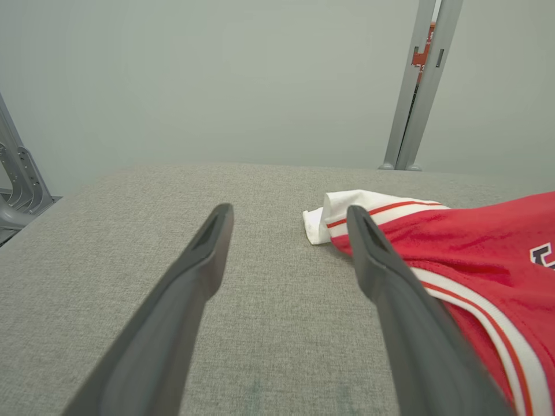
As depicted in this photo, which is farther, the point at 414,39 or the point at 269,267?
the point at 414,39

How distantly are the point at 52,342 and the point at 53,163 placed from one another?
801 millimetres

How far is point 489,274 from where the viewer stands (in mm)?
189

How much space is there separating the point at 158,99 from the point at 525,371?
2.422 feet

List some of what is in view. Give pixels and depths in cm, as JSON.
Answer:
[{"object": "garment", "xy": [535, 272], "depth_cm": 18.9}]

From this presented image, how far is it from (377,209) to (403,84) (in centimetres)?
49.7

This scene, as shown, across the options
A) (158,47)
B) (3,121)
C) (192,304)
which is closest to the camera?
(192,304)

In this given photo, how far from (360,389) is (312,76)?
58.3 cm

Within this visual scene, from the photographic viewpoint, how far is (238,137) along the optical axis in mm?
693

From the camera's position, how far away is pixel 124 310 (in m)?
0.20

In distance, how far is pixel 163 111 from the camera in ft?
2.20

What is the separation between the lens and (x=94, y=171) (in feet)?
2.58

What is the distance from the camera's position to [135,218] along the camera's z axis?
0.970 ft

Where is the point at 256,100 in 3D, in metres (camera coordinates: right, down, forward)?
(-0.046, -0.246, 0.635)

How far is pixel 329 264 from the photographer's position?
236 mm

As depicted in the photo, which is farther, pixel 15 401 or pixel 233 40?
pixel 233 40

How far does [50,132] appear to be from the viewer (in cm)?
72.6

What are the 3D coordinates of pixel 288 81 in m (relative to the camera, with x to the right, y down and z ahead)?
(0.024, -0.277, 0.605)
